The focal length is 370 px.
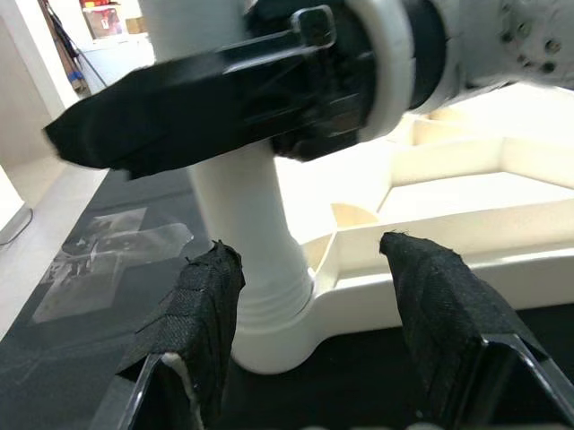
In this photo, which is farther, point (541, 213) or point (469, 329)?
point (541, 213)

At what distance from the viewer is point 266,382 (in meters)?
0.188

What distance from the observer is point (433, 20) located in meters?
0.132

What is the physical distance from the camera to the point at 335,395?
6.99 inches

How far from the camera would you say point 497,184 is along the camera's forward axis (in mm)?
330

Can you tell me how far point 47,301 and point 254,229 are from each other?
20.7 centimetres

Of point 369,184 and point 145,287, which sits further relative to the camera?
point 369,184

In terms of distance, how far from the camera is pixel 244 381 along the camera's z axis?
0.623ft

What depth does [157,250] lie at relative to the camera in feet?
1.018

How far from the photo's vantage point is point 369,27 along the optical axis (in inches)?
4.38

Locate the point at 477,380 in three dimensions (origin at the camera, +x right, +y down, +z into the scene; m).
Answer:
(0.032, 0.028, 0.062)

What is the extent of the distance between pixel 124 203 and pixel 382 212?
10.95 inches

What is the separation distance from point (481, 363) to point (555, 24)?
118 millimetres

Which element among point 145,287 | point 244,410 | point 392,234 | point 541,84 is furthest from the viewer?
point 145,287

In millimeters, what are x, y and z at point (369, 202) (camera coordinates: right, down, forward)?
(64, -11, 301)

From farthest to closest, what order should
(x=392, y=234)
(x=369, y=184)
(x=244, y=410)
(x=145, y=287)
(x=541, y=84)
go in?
(x=369, y=184) > (x=145, y=287) > (x=244, y=410) > (x=541, y=84) > (x=392, y=234)

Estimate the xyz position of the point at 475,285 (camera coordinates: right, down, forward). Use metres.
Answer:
(0.036, 0.014, 0.070)

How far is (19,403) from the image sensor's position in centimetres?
19.5

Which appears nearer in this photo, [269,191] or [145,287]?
[269,191]

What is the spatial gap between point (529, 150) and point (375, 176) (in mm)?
151

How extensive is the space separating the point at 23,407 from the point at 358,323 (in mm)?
185

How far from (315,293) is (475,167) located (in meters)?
0.251

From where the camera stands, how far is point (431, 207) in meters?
0.309
